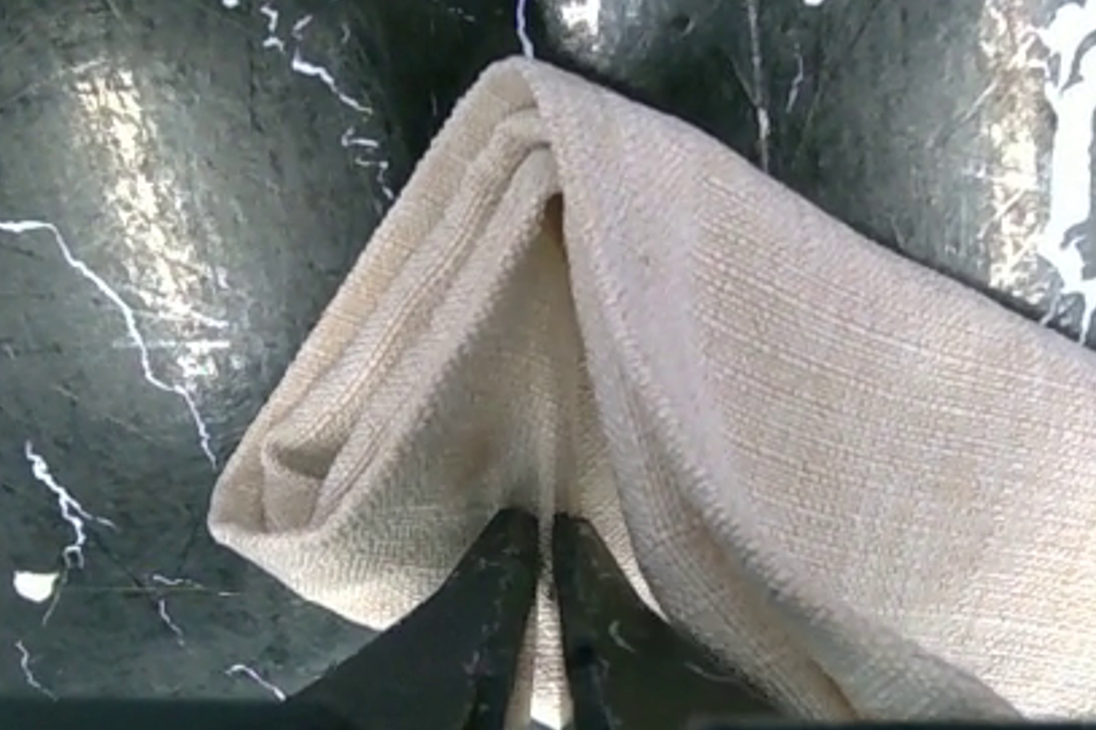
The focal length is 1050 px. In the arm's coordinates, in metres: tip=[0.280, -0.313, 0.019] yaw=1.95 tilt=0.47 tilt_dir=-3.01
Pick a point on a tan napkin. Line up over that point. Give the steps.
Tan napkin: pixel (919, 510)
Where the gripper would land: (536, 514)
Gap right in the image ~ 0.052 m
Gap up in the image ~ 0.007 m
Image right, in the arm's axes = (cos(yaw), sin(yaw)) = (cos(1.95), sin(1.95)) = (-0.370, 0.929)
Image up, in the arm's axes = (-sin(yaw), cos(yaw)) = (-0.929, -0.370)
Move = gap right * image right + gap up * image up = 0.052 * (-0.370, 0.929) + 0.007 * (-0.929, -0.370) = (-0.026, 0.046) m
Target = tip + move = (0.280, -0.313) + (-0.026, 0.046) = (0.254, -0.267) m
Distance to move = sqrt((-0.026)**2 + 0.046**2) = 0.053 m
Lined up to begin with (within 0.02 m)? 0.053 >= 0.02, so no
